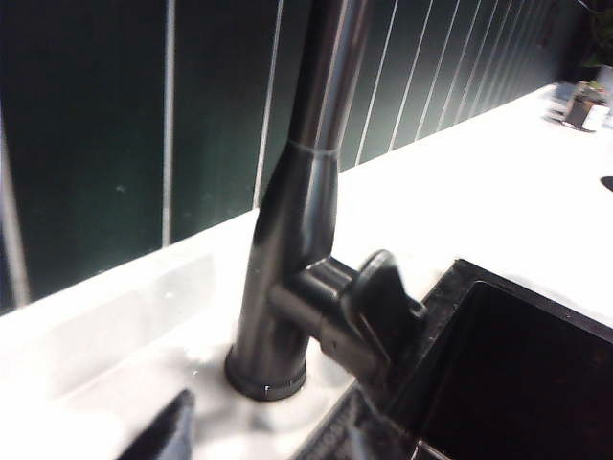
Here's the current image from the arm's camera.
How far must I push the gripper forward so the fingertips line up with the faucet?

3.9 inches

